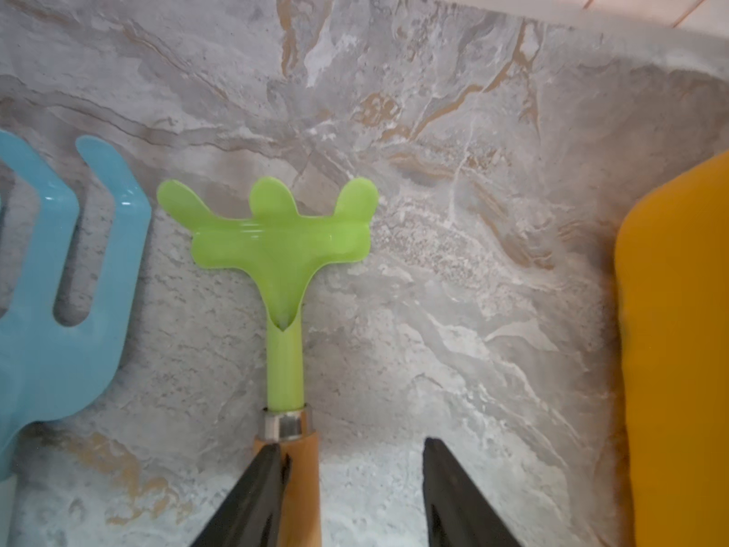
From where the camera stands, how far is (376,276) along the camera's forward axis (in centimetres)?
13.7

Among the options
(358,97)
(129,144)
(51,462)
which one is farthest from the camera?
(358,97)

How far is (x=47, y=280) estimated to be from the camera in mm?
107

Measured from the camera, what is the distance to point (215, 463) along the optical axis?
112 mm

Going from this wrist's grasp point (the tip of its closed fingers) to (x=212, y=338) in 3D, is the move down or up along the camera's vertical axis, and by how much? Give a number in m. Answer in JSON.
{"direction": "up", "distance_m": 0.027}

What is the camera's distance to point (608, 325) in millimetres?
158

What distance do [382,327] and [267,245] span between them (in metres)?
0.06

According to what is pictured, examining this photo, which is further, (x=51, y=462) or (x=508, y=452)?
(x=508, y=452)

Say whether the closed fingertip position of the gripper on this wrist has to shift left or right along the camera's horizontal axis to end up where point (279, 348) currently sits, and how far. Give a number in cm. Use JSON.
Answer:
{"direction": "left", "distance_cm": 2.8}

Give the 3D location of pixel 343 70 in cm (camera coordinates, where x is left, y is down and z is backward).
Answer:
(1.1, -9.4, -15.3)

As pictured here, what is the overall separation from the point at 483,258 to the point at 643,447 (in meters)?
0.10

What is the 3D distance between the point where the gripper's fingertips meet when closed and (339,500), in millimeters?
40

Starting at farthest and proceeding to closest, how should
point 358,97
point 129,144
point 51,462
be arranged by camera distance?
point 358,97 > point 129,144 > point 51,462

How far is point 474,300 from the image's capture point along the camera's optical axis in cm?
14.6

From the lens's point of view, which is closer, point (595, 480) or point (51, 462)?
point (51, 462)

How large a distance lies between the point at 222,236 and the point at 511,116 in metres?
0.16

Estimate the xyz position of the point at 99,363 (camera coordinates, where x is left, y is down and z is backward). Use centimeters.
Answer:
(9.3, 2.9, -10.3)

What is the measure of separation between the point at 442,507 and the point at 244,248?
100mm

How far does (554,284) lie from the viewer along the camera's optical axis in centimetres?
15.6

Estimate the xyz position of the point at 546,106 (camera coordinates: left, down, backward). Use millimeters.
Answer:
(-101, -87, -176)

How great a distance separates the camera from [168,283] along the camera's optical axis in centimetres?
11.9

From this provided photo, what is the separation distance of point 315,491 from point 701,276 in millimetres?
153

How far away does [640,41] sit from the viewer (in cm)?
20.1

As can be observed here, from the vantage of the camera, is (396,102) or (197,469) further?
(396,102)

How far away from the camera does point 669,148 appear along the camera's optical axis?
18.9cm

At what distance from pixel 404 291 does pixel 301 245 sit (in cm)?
5.0

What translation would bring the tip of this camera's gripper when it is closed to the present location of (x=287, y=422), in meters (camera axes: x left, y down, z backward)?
(0.023, -0.003, -0.010)
